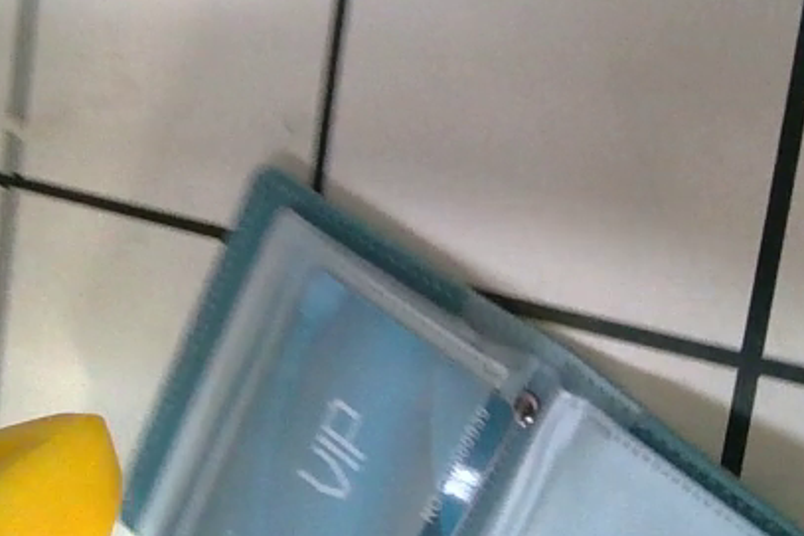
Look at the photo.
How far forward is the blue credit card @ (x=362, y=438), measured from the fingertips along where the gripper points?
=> I'd say 0.054 m.
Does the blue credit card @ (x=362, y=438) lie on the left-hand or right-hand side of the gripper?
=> For the blue credit card @ (x=362, y=438), it's left.
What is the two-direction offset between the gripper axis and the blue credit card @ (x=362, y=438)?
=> It's 0.027 m left and 0.053 m down in the gripper's frame.
